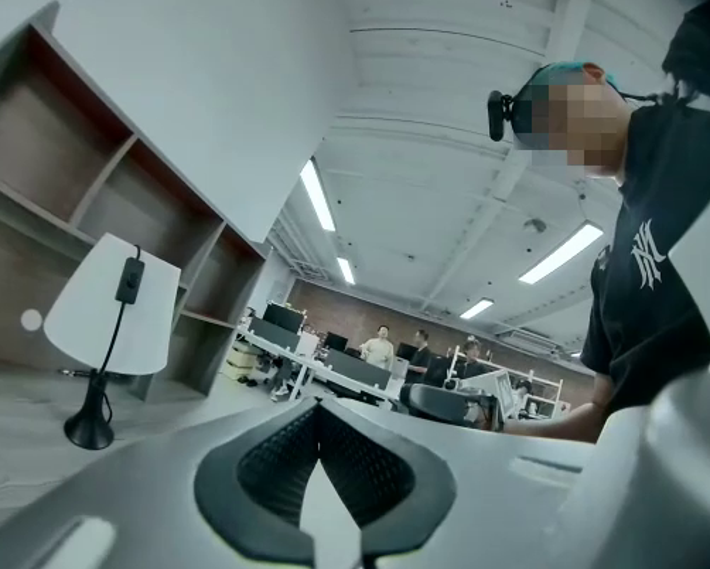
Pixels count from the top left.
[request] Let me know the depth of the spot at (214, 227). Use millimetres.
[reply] 505 mm from the camera.
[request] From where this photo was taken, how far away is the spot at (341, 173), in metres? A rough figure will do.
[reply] That's 2.39 m.
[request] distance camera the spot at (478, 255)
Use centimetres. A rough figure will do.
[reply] Close to 293 cm.
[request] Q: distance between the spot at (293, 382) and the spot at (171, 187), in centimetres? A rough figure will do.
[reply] Somewhere around 328 cm.
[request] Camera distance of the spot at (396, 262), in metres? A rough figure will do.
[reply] Approximately 3.98 m.
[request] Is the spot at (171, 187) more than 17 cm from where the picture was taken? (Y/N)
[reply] Y
